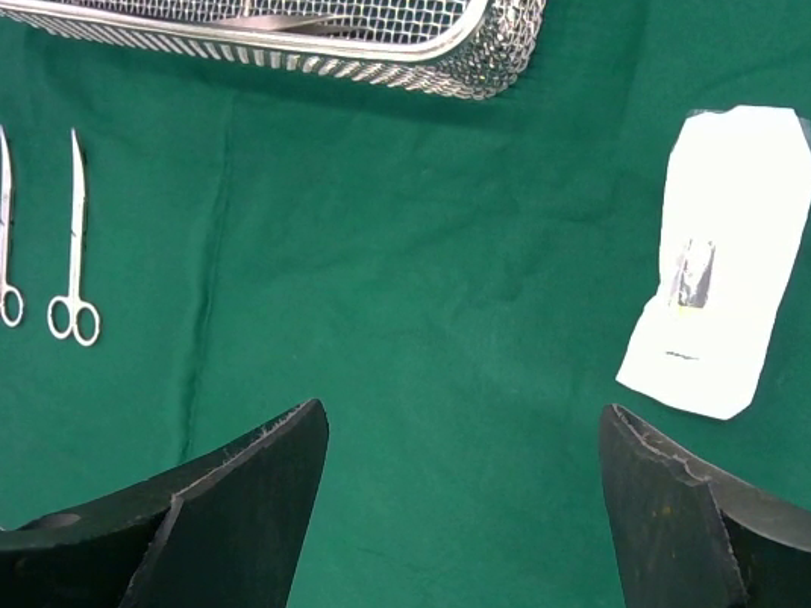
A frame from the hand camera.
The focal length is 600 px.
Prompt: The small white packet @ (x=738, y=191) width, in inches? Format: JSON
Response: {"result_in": 1.9}

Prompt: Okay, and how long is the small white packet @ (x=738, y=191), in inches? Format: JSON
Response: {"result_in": 4.5}

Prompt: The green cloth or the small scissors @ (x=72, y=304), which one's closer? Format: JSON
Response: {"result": "green cloth"}

